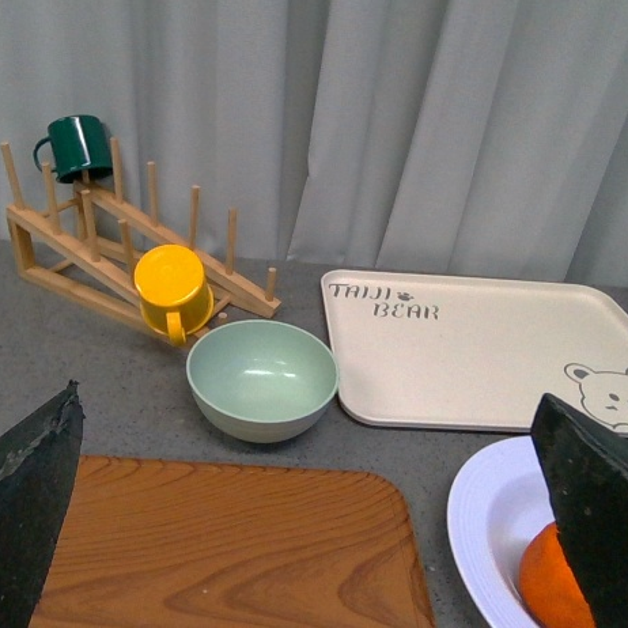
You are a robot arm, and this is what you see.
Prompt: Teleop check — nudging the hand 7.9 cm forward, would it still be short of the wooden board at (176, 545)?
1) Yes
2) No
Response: 1)

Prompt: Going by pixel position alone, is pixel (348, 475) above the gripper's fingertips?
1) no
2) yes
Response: 1)

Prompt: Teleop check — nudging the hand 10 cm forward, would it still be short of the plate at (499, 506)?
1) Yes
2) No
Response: 1)

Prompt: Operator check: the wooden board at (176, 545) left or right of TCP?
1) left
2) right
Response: 1)

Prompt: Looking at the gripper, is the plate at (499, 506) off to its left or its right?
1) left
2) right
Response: 2)

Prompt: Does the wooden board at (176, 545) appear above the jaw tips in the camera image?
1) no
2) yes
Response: 1)

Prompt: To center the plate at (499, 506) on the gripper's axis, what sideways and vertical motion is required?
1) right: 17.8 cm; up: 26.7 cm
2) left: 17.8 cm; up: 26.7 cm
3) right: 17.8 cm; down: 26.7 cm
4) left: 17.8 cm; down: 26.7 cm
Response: 3)

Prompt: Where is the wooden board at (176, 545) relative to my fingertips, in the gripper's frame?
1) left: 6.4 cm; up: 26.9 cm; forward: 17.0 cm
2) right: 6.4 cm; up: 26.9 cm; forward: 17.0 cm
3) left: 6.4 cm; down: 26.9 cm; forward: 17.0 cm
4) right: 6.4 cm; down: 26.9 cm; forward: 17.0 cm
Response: 3)

